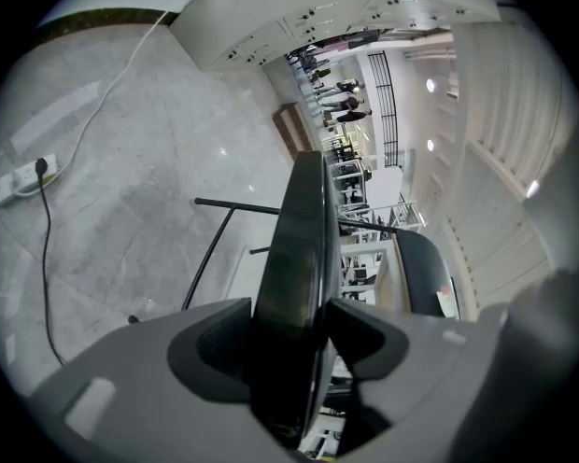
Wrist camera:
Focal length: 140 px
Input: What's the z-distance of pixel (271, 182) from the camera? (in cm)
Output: 103
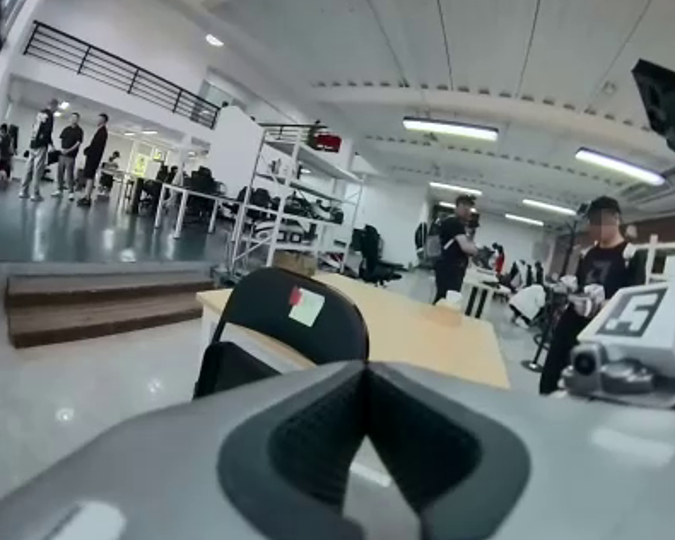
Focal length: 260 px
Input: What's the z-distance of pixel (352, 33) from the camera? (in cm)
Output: 183
